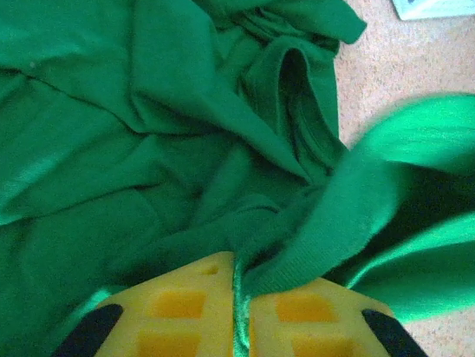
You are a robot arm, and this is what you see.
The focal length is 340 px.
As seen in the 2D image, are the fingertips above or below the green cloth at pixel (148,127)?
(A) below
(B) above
(A)

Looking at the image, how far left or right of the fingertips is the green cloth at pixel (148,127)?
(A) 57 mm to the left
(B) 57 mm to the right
(A)

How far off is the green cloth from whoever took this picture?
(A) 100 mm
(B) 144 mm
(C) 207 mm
(C)

